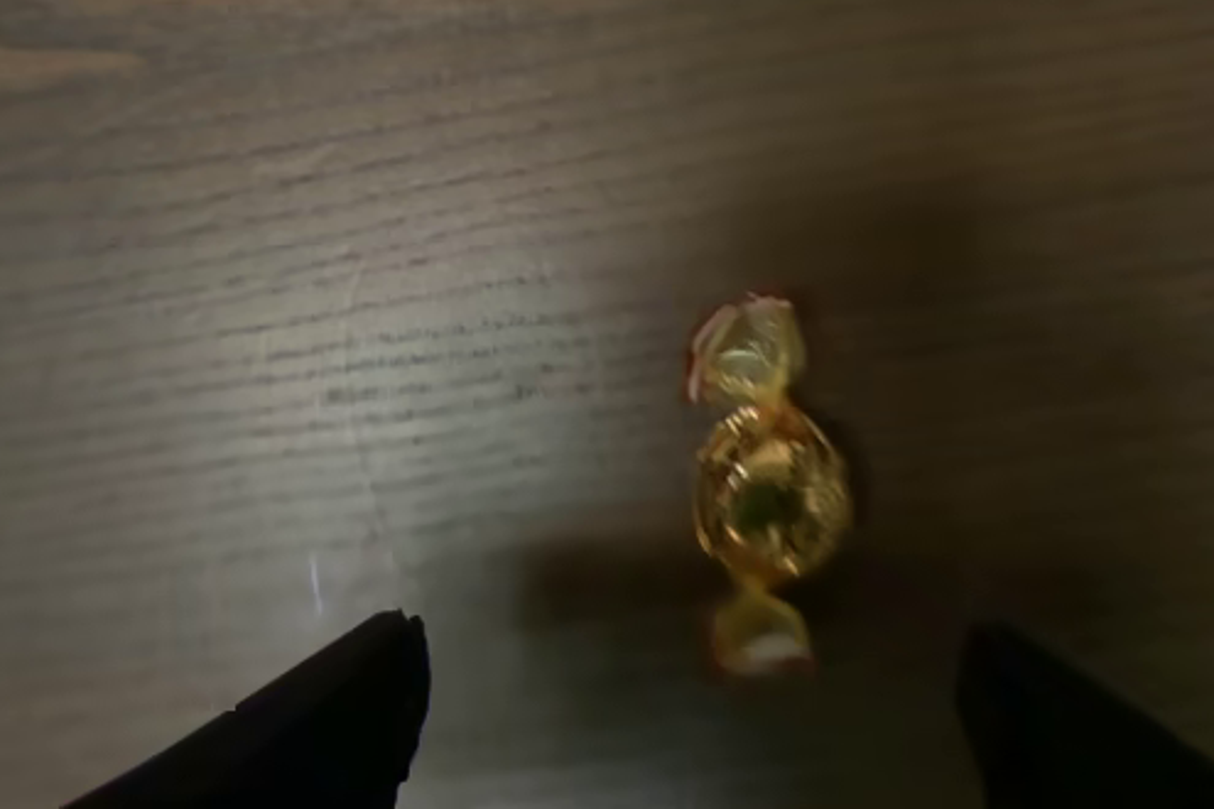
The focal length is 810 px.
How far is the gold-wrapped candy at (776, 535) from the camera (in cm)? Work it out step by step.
True size ≈ 5.5 cm
Opposite edges: (744, 301), (794, 665)
Size in pixels = √((794 - 744)² + (665 - 301)²) = 367 px
Distance = focal length × true size / size in pixels = 810 × 5.5 / 367 = 12.1 cm
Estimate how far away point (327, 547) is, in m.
0.124
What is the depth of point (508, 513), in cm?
12.4
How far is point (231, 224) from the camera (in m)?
0.122
